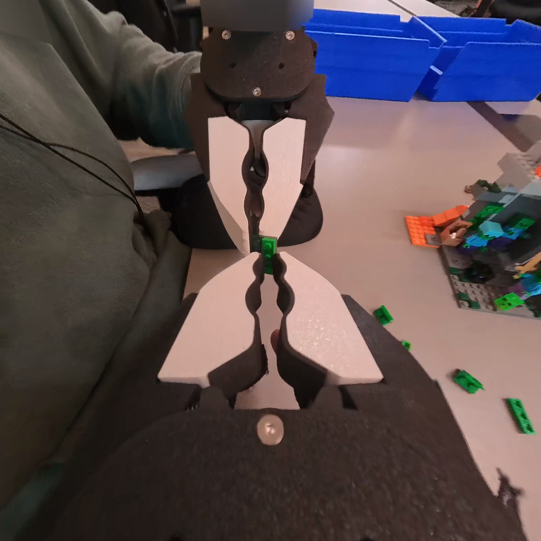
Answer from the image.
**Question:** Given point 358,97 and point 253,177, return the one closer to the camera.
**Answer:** point 253,177

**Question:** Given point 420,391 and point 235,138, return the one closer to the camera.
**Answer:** point 420,391

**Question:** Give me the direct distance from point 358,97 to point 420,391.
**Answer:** about 0.640 meters

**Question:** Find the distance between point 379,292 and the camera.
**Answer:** about 0.240 meters

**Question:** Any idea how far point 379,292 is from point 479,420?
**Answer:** about 0.123 meters

